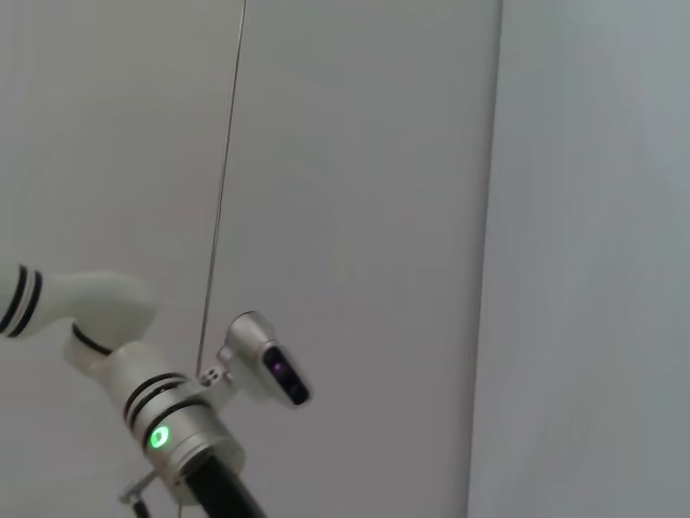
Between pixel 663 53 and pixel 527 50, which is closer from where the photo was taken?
pixel 663 53

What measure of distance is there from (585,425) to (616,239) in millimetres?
210

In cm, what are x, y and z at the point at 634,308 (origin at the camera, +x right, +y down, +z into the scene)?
(30.4, 5.0, 70.9)

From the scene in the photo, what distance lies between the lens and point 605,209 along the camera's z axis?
74.7cm

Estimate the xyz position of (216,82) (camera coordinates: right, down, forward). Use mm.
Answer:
(-166, -218, 798)

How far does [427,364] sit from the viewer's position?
2.775ft

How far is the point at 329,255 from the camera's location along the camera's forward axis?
2.695 ft

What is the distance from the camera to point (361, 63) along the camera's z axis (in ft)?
2.790

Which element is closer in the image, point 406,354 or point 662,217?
point 662,217

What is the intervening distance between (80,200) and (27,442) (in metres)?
0.272

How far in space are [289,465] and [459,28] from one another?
2.012 ft

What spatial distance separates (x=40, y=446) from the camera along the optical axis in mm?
719

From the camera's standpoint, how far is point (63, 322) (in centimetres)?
73.2

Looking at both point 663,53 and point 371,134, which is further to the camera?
point 371,134

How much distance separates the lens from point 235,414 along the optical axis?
0.777 m

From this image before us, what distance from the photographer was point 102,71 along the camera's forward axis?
2.507 ft

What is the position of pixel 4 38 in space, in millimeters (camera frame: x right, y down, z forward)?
(-391, -252, 740)

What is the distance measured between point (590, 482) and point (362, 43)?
0.593m

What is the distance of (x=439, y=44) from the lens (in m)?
0.882

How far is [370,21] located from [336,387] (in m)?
0.475

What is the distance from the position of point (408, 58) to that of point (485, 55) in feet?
0.377
